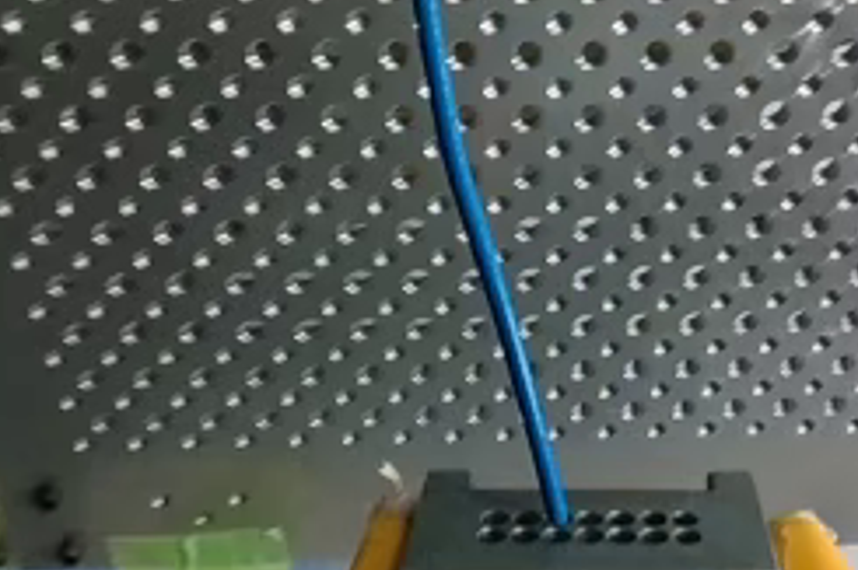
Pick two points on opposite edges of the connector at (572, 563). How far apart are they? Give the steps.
Real span ≈ 4.1 cm
Endpoints: (400, 563), (772, 563)
Span in the image = 772 - 400 = 372 px
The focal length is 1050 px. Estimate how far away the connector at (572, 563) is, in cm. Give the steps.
Depth = focal length * real span / span in the image = 1050 * 4.1 / 372 = 11.6 cm
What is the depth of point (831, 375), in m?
0.409
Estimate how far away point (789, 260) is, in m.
0.376
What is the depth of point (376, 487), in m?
0.428
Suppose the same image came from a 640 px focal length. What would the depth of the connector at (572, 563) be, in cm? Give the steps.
Depth = focal length * real span / span in the image = 640 * 4.1 / 372 = 7.1 cm
